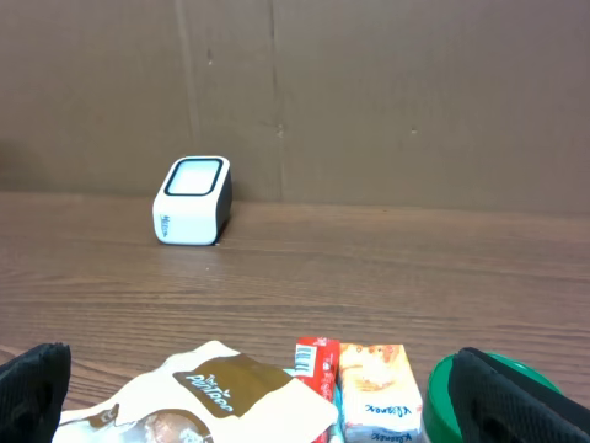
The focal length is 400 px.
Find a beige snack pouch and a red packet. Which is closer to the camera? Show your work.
Beige snack pouch: pixel (216, 398), depth ≈ 27.0 cm
Red packet: pixel (317, 351), depth ≈ 30.5 cm
Compare the depths: 27.0 < 30.5
Closer: beige snack pouch
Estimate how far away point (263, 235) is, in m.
0.552
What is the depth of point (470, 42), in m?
0.492
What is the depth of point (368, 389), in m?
0.277
